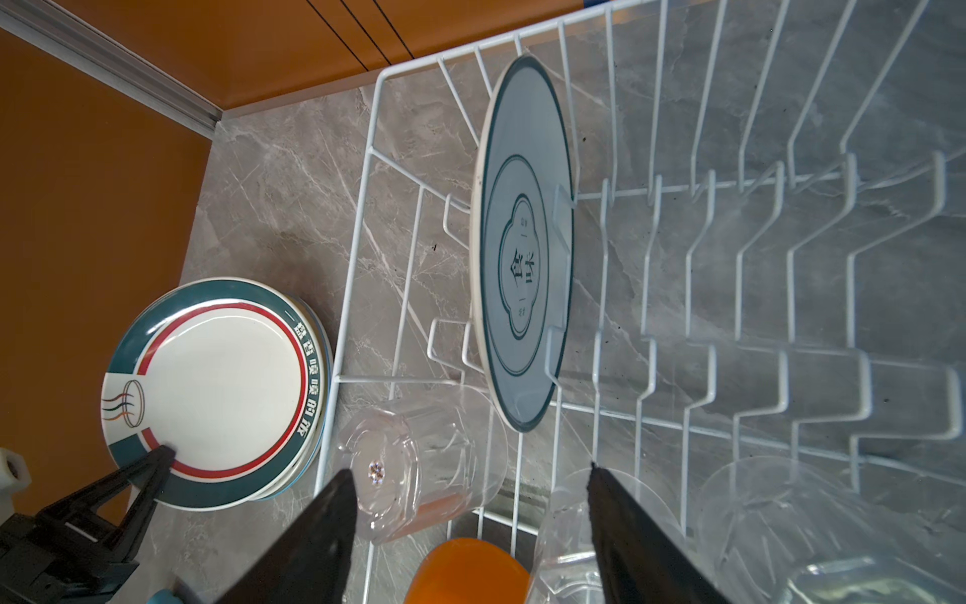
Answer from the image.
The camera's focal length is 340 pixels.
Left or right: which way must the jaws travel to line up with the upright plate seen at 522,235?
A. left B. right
B
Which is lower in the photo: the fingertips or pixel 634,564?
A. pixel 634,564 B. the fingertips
A
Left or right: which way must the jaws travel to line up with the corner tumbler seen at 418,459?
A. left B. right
A
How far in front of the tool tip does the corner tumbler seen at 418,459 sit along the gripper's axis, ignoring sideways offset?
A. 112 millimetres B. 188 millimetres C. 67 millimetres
C
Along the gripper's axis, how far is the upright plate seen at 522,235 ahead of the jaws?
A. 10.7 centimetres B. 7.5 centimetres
A
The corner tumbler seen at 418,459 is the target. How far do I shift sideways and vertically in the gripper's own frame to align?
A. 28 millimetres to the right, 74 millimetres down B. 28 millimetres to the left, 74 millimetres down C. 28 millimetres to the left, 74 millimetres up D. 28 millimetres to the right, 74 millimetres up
B
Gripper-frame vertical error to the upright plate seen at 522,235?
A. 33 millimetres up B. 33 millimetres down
A
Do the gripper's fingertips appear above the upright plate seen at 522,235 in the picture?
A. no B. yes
A
